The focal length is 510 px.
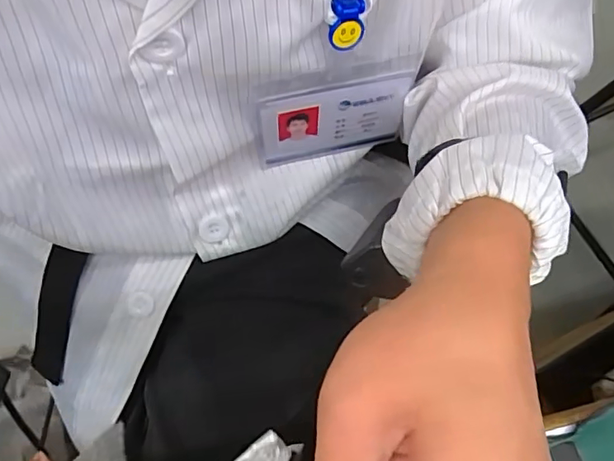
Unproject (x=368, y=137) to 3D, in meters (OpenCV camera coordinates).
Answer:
(0.042, -0.063, 0.345)

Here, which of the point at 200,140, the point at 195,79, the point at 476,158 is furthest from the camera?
the point at 200,140

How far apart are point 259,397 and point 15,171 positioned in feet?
0.63

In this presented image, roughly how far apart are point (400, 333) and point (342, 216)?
0.25 m

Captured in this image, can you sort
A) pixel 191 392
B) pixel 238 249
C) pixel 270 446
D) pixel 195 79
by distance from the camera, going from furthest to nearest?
pixel 238 249 > pixel 191 392 > pixel 195 79 > pixel 270 446

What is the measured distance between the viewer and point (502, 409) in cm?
14.4

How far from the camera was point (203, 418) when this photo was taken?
32.2cm

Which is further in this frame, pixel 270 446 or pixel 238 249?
pixel 238 249

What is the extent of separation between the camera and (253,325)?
35.1cm

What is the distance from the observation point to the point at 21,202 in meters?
0.26

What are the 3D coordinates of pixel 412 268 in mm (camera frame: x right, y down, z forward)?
(49, 18, 236)

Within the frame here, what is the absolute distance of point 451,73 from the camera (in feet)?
0.93

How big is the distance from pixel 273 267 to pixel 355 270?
10.8 centimetres

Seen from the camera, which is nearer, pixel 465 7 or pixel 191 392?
pixel 465 7

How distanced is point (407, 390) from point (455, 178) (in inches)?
4.06

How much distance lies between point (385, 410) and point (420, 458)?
16 millimetres

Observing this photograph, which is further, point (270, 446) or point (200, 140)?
point (200, 140)

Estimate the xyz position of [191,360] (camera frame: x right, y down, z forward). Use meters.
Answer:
(-0.075, 0.084, 0.335)

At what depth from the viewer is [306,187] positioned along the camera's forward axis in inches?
13.99

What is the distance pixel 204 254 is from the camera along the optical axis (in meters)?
0.35

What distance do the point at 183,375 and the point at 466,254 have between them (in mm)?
218

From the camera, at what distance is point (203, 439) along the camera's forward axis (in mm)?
316

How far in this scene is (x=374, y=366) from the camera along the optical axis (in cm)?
15.2
